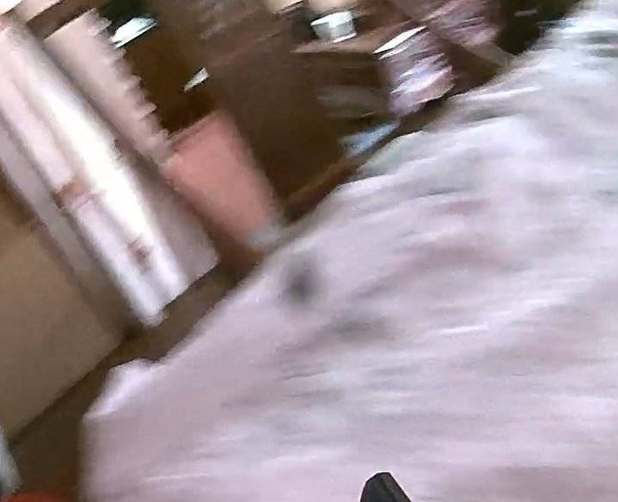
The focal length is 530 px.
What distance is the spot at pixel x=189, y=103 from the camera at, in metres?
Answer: about 3.065 metres
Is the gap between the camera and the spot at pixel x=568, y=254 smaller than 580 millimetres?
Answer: yes
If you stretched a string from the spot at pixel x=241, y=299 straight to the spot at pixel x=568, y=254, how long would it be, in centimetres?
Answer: about 20.6 centimetres
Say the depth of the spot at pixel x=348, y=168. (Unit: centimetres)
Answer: about 94.7 centimetres
